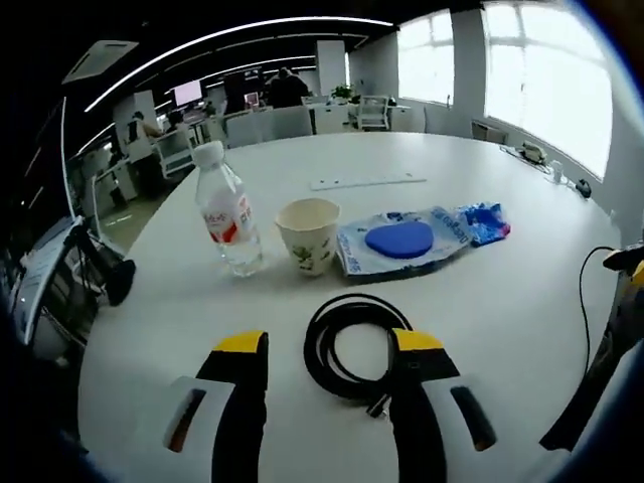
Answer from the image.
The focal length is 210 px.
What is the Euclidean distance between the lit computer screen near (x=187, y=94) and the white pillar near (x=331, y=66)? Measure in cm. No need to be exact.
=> About 373 cm.
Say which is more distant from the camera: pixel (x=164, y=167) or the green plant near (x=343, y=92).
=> The green plant near (x=343, y=92).
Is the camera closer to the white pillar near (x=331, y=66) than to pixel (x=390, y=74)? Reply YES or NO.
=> NO.
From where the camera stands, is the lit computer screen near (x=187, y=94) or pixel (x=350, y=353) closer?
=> Pixel (x=350, y=353).
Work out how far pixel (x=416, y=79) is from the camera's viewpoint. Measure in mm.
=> About 2844 mm.
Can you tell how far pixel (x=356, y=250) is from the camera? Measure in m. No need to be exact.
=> About 0.29 m.
